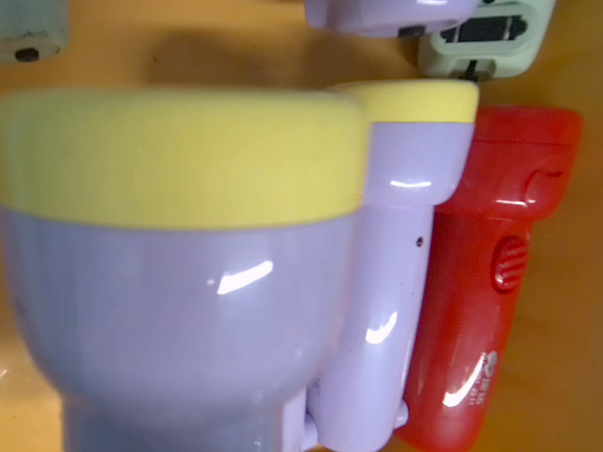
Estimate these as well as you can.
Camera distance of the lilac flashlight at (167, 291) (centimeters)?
It's about 4.9cm away.
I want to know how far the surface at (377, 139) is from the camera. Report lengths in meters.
Roughly 0.136m from the viewpoint.
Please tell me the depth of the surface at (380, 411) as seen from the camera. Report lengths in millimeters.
Approximately 160mm.
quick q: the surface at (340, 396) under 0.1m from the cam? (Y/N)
N
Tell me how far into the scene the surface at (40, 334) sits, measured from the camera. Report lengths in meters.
It's about 0.049m away.
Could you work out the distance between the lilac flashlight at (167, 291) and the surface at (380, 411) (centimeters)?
Roughly 13.0cm.
